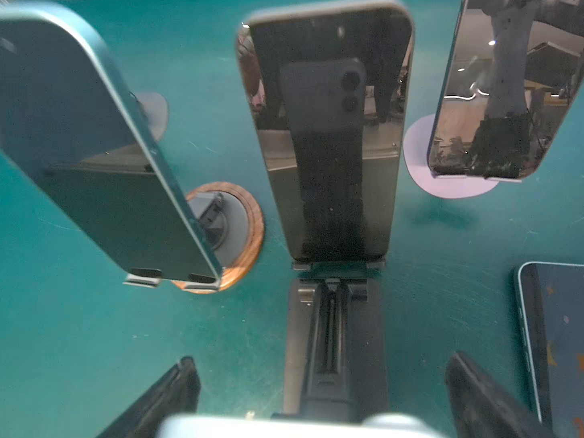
**To keep clear of the teal phone at (96, 139), which way should the gripper head, right or left, from the camera's view?**
Right

**A lid slides in horizontally and hides the upright dark phone at (325, 139) only after hiding the teal phone at (96, 139). From which side of the image does it enter: left or right?**
Left

